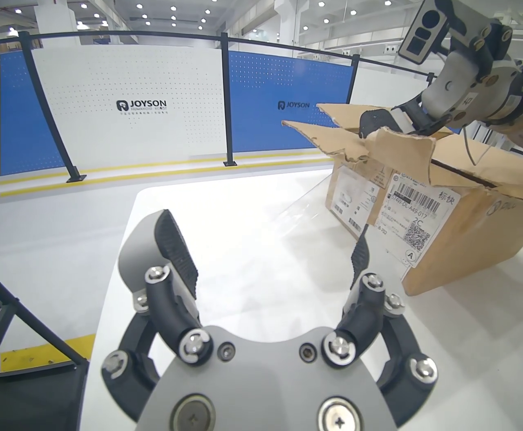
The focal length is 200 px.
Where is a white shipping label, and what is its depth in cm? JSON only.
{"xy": [414, 211], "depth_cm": 22.7}
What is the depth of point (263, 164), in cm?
235.4
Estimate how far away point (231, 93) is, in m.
1.921
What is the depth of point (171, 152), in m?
2.015
